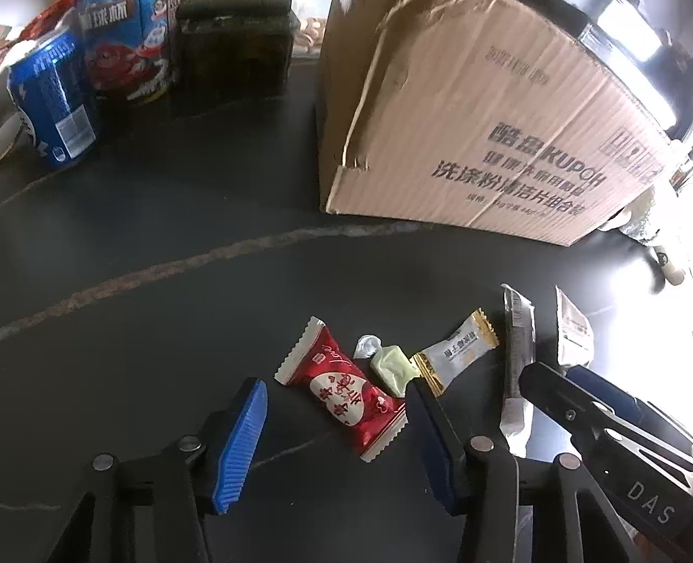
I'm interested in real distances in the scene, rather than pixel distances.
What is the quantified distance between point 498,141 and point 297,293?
131 millimetres

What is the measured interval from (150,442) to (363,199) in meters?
0.172

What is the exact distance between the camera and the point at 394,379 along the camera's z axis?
0.478 ft

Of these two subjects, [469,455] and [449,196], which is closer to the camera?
[469,455]

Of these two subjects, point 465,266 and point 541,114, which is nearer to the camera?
point 541,114

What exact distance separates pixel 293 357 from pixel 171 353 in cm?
6.3

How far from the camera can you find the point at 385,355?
0.149m

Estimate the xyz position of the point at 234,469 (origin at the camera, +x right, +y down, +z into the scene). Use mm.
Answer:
(-31, 52, 72)

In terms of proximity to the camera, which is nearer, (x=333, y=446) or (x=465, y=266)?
(x=333, y=446)

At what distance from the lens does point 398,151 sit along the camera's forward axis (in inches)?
5.51

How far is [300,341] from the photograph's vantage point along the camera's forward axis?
14.8 centimetres

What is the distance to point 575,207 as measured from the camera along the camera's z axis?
0.179m

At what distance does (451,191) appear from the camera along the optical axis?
17.0 cm

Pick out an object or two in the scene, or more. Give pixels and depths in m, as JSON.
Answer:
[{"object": "counter", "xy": [137, 274], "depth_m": 0.147}, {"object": "red packet", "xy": [340, 396], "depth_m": 0.128}]

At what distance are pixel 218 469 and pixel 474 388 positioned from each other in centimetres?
14.5

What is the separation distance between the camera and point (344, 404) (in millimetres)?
127

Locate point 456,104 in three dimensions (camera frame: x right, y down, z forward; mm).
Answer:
(47, -76, 112)

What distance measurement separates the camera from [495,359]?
0.569 feet
